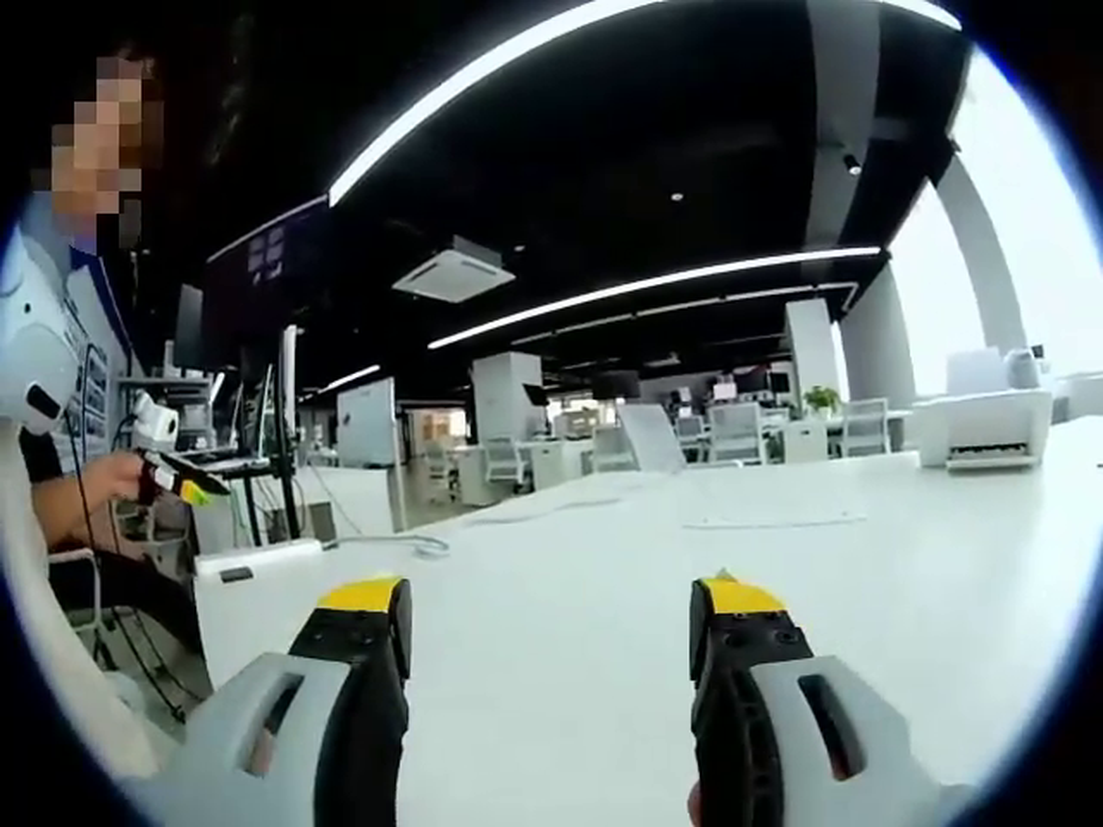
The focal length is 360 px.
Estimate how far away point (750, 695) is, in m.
0.047
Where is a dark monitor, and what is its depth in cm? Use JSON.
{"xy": [617, 383], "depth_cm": 455.0}
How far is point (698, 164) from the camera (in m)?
2.098
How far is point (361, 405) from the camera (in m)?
2.580
